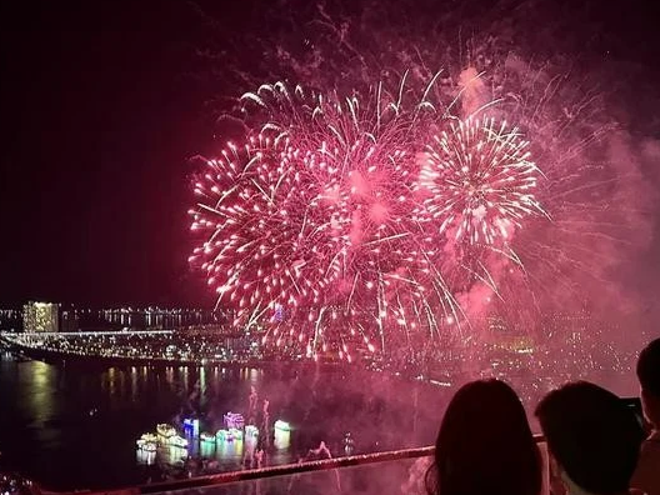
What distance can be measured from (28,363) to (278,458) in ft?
160

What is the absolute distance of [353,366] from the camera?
200 feet

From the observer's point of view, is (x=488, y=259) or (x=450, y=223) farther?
(x=488, y=259)

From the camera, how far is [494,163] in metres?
12.3

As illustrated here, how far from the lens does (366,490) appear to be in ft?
105

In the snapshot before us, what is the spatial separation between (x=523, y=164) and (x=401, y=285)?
22.2ft

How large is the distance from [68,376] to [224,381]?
46.8 feet

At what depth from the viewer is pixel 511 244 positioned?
17.3 metres

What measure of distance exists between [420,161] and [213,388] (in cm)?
4645

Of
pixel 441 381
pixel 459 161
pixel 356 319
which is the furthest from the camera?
pixel 441 381

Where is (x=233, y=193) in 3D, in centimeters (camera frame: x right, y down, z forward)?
(-183, -103, 1420)

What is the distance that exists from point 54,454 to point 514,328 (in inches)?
1017

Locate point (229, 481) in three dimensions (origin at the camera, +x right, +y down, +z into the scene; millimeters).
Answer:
(-287, 670, 2074)

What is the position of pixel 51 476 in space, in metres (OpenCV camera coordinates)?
(-12.86, 10.66, 34.38)

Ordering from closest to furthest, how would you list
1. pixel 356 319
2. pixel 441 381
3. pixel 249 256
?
pixel 249 256
pixel 356 319
pixel 441 381

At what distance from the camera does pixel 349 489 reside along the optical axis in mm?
31569

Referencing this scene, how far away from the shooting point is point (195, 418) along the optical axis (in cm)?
4640

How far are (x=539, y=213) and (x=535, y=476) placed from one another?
13.6 metres

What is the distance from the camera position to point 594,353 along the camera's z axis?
46.8m

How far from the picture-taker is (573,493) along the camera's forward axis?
1296 mm

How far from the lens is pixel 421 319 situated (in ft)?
80.1

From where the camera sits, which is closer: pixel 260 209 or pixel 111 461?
pixel 260 209

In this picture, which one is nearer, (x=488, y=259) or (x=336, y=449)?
(x=488, y=259)
